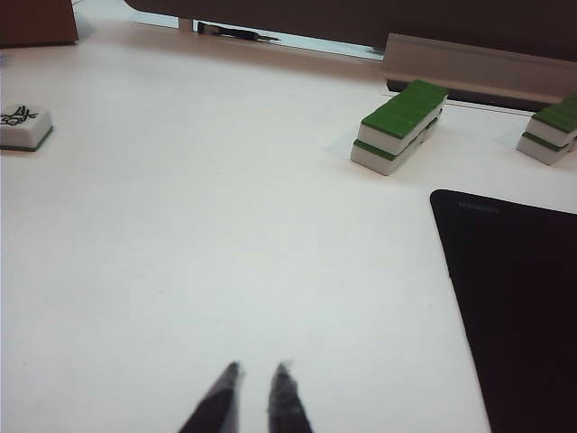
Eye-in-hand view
Measured in 3D, the distance from the surface at <209, 229> to the single tile at pixel <24, 126> is 18.0 centimetres.
The distance between the camera and the surface at <83, 326> comes out to 22.9 centimetres.
The distance between the camera and the surface at <444, 261> comes out to 31.3 centimetres.
The camera sees the single tile at pixel <24, 126> at a depth of 33.5 centimetres.
The camera sees the surface at <499, 327> at a depth of 26.6 centimetres.
The scene depth at the surface at <209, 229> is 30.4 centimetres.
The surface at <294, 167> lies at roughly 39.0 centimetres from the camera.
Judging by eye, the surface at <93, 157> is 35.5 centimetres from the camera.
